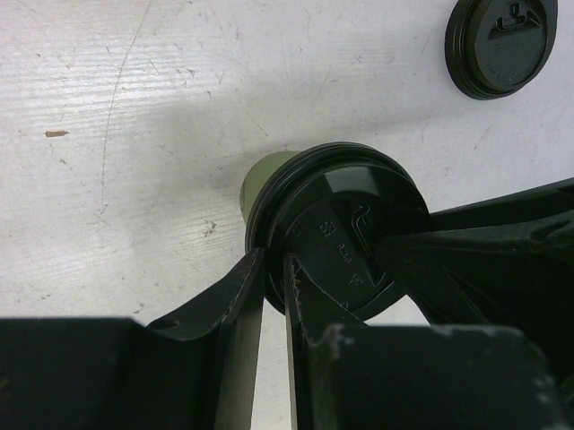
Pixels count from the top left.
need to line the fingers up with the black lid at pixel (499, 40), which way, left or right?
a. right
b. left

a

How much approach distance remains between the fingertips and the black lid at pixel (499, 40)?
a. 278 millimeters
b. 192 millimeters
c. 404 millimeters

b

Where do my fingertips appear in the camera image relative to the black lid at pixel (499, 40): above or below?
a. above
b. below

b

